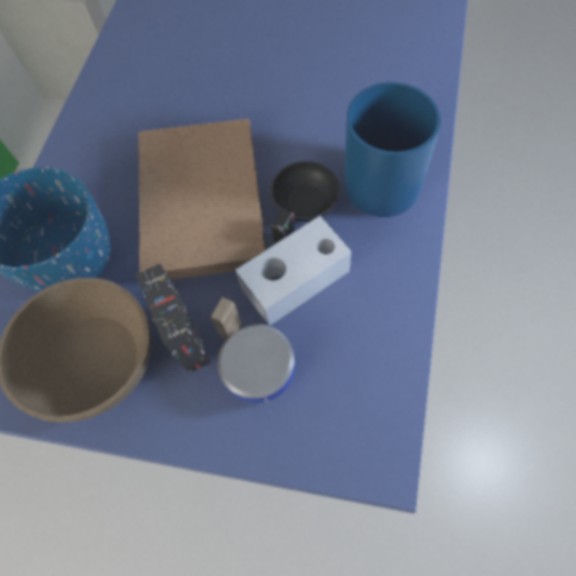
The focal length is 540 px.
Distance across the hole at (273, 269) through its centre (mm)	31
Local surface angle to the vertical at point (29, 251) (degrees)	89
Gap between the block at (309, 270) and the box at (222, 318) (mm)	25
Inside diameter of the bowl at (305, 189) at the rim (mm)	85
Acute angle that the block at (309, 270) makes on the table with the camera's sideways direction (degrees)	35
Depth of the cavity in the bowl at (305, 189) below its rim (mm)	25
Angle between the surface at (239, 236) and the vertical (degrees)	90
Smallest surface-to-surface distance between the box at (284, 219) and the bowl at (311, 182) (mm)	8
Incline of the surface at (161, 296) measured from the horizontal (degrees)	0
